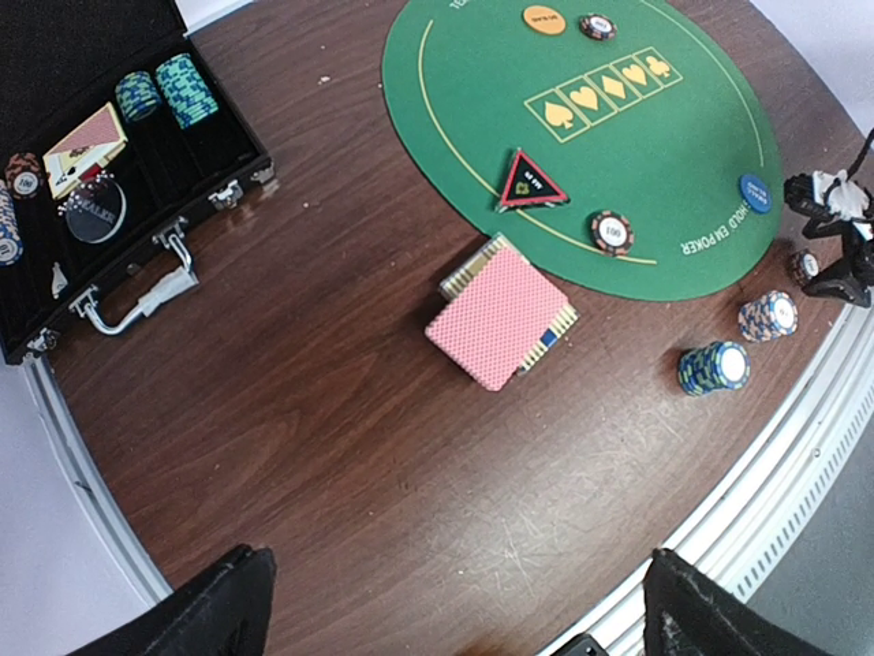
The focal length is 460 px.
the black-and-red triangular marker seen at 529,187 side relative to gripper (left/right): right
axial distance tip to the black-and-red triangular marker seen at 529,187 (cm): 33.0
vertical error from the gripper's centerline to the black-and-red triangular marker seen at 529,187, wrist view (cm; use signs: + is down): -5.3
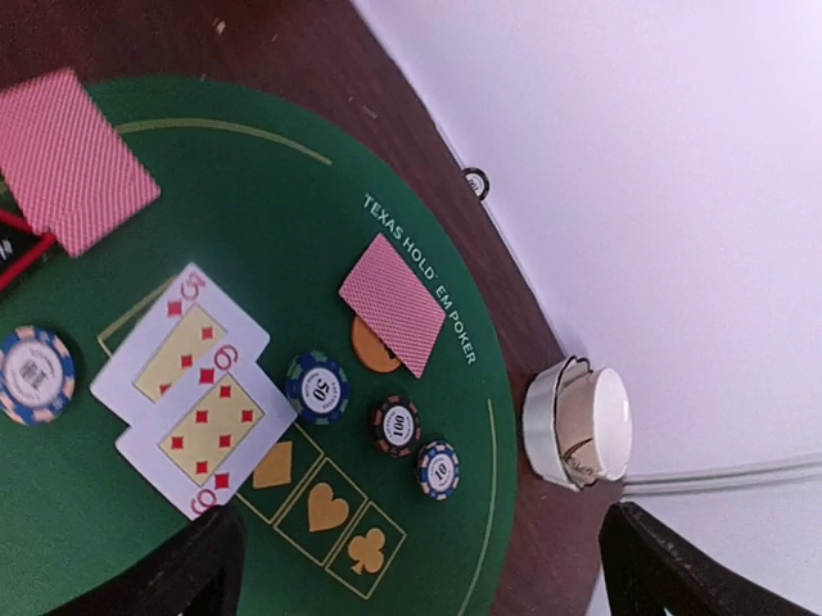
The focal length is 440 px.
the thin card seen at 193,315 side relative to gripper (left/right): left
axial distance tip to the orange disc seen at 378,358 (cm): 18.9
